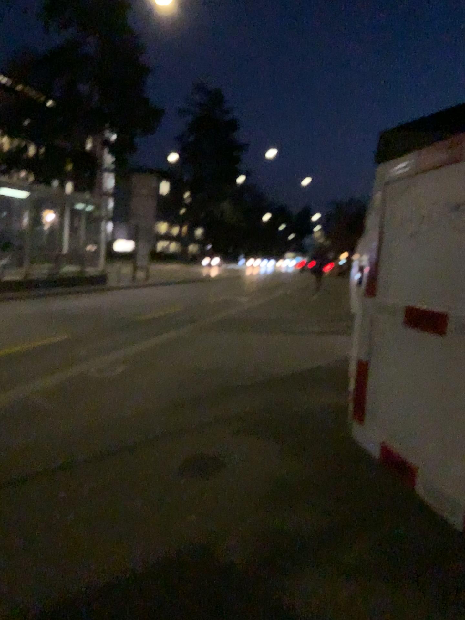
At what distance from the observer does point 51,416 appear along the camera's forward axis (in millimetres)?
4152

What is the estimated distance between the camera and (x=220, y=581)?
2188 millimetres

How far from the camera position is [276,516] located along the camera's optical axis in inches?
109

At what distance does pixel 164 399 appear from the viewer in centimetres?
482

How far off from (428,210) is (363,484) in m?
1.74

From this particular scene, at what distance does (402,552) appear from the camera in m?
2.51

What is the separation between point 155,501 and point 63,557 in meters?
0.66

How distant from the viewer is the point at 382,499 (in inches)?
120

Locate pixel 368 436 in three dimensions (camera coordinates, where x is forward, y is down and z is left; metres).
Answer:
(3.88, 0.99, -1.02)

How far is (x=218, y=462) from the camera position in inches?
136

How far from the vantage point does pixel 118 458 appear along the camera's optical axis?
3418mm

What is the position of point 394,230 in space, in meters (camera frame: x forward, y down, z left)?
(3.62, -0.51, -1.13)

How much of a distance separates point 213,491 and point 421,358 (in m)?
1.48

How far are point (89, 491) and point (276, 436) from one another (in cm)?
162

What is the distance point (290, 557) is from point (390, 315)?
1.84 meters

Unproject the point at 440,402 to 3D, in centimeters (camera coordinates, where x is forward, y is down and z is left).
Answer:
(294, 56, -118)

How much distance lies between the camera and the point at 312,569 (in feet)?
7.58
